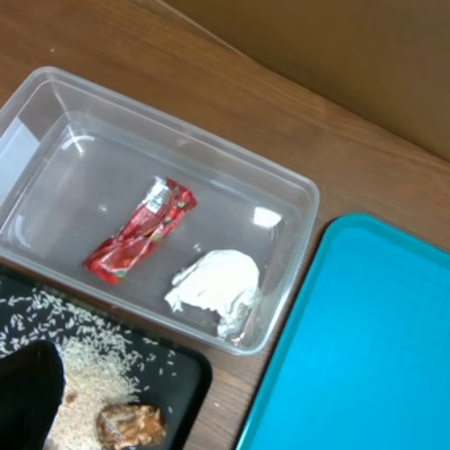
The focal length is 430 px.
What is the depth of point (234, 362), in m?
0.478
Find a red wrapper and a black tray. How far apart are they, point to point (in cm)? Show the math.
Red wrapper: pixel (168, 201), depth ~ 47.9 cm
Black tray: pixel (174, 376), depth ~ 46.1 cm
Gap across the image ~ 19.0 cm
Depth gap = 47.9 - 46.1 = 1.8 cm
Total distance = sqrt(gap across the image**2 + depth gap**2) = sqrt(19.0**2 + 1.8**2) = 19.1 cm
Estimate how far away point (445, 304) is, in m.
0.540
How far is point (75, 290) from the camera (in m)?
0.467
